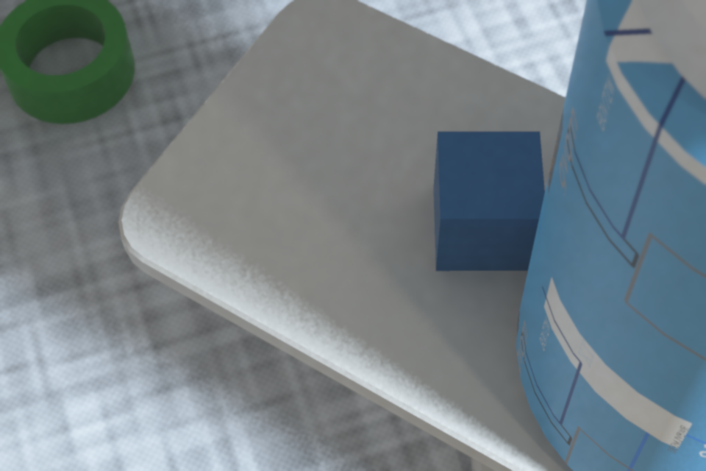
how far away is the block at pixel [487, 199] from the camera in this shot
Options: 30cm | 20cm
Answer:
30cm
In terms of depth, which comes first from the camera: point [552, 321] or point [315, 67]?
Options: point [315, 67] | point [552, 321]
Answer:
point [552, 321]
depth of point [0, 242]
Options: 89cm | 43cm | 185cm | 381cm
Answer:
43cm
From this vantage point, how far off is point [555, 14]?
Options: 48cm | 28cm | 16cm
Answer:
48cm
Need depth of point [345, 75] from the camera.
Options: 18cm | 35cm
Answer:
35cm
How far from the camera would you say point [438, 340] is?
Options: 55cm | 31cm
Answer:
31cm
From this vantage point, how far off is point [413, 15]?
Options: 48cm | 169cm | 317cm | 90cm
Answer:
48cm
